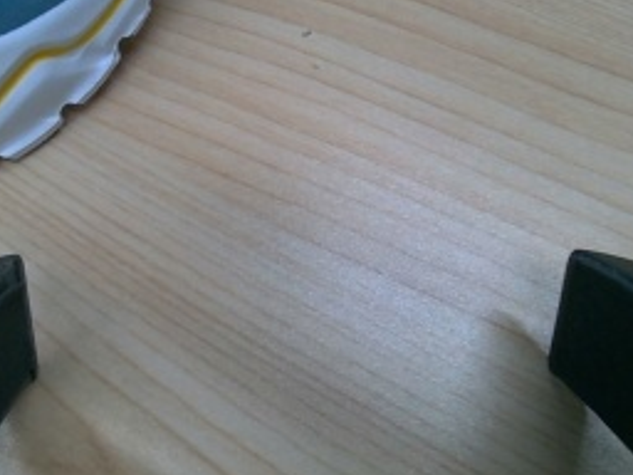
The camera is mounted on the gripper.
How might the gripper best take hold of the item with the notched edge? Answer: Grasp it gently by its rim.
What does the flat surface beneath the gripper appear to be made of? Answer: The surface appears to be made of light-coloured wood or a wood-effect material.
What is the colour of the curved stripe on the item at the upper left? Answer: Yellow.
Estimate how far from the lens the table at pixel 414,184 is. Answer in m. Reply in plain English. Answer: Roughly 0.118m from the viewpoint.
